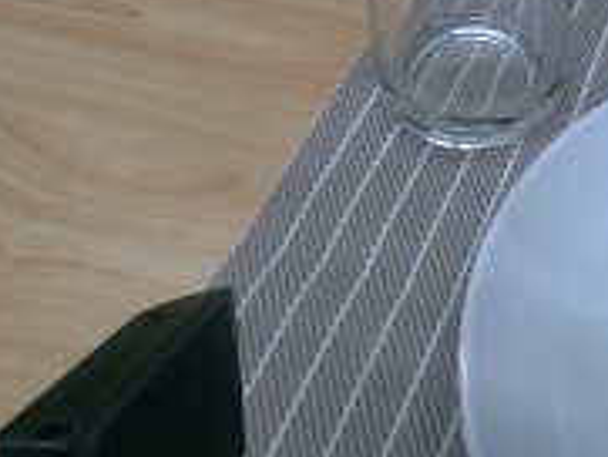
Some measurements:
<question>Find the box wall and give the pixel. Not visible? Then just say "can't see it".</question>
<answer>can't see it</answer>
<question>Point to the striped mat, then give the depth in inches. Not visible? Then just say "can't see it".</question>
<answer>column 364, row 401, 7.0 inches</answer>
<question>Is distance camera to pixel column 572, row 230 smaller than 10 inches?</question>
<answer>yes</answer>
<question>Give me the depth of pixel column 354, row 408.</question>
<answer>7.0 inches.</answer>
